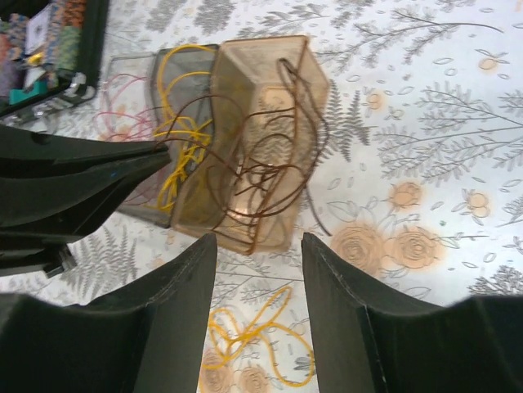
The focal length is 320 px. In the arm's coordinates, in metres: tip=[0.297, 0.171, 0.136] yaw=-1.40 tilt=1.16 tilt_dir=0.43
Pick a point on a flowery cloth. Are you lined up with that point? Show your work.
Flowery cloth: pixel (417, 183)
Going straight down, the gripper lands at: (340, 254)
Error right in the image ≈ 0.060 m
Error up in the image ≈ 0.049 m
Image right, in the arm's axes = (cos(yaw), sin(yaw)) = (cos(-1.40), sin(-1.40)) = (0.170, -0.985)
Image up, in the arm's axes = (-sin(yaw), cos(yaw)) = (0.985, 0.170)
Move = error right * image right + error up * image up = 0.060 * (0.170, -0.985) + 0.049 * (0.985, 0.170) = (0.058, -0.051) m
Target = tip + move = (0.297, 0.171) + (0.058, -0.051) = (0.355, 0.120) m
Distance to move = sqrt(0.058^2 + (-0.051)^2) = 0.077 m
Lined up (within 0.02 m)? 0.077 >= 0.02, so no
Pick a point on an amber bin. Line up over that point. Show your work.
Amber bin: pixel (246, 77)
Going straight down, the gripper lands at: (340, 254)
Error right in the image ≈ -0.074 m
Error up in the image ≈ 0.167 m
Image right, in the arm's axes = (cos(yaw), sin(yaw)) = (cos(-1.40), sin(-1.40)) = (0.170, -0.985)
Image up, in the arm's axes = (-sin(yaw), cos(yaw)) = (0.985, 0.170)
Move = error right * image right + error up * image up = -0.074 * (0.170, -0.985) + 0.167 * (0.985, 0.170) = (0.152, 0.101) m
Target = tip + move = (0.297, 0.171) + (0.152, 0.101) = (0.449, 0.272) m
Distance to move = sqrt(0.152^2 + 0.101^2) = 0.182 m
Lined up already (within 0.02 m)? 0.182 >= 0.02, so no
